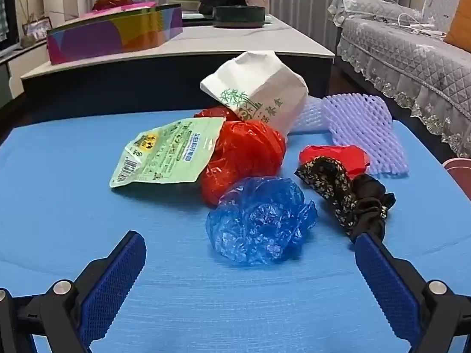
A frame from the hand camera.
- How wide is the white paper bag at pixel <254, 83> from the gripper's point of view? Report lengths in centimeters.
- The white paper bag at pixel <254, 83> has a width of 11.4 centimeters.
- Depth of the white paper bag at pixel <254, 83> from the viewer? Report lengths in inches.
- The camera sees the white paper bag at pixel <254, 83> at a depth of 11.6 inches.
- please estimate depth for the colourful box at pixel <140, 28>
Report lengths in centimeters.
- The distance between the lens and the colourful box at pixel <140, 28> is 37.3 centimeters.
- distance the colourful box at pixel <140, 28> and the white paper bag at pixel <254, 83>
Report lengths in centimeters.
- The actual distance between the colourful box at pixel <140, 28> and the white paper bag at pixel <254, 83> is close to 24.1 centimeters.
